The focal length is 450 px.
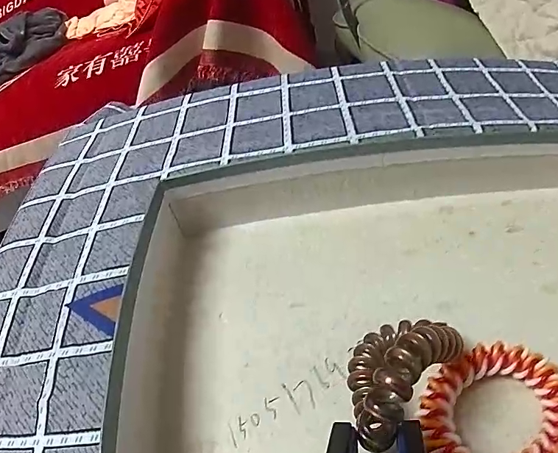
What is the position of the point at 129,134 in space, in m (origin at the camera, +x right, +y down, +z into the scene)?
(-0.117, -0.074, 0.334)

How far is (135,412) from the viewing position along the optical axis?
13.5 centimetres

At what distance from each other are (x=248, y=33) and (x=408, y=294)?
708mm

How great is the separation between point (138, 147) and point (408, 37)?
43.8cm

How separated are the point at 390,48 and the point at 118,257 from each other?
510 millimetres

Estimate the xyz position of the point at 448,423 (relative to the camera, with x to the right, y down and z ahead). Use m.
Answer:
(0.050, 0.059, 0.120)

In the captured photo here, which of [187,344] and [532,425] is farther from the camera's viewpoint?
[187,344]

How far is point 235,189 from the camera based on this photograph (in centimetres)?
21.2

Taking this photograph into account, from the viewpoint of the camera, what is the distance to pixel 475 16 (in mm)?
588

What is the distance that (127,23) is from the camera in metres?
1.028

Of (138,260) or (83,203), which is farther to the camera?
(83,203)

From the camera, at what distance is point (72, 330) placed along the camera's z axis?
0.197 meters

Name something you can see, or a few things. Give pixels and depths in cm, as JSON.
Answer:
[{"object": "brown coil", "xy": [396, 364], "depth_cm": 12.9}, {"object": "tray", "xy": [138, 287], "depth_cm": 16.6}]

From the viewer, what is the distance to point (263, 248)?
207 mm

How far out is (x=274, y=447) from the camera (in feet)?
0.448

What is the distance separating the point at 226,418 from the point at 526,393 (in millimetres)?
106

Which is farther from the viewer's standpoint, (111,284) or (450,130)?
(450,130)

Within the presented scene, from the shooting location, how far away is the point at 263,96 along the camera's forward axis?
1.098 feet
